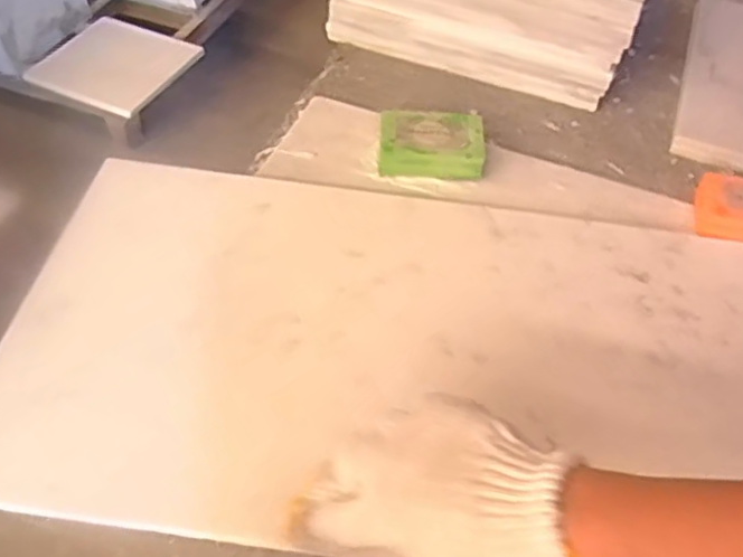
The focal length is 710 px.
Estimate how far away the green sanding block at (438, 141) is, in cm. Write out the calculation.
Edges: (379, 144), (486, 148)
True span ≈ 9.6 cm
Span in the image = √((486 − 379)² + (148 − 144)²) = 107 px
Distance from the camera = focal length × true span ÷ span in the image = 710 × 9.6 ÷ 107 = 63.7 cm
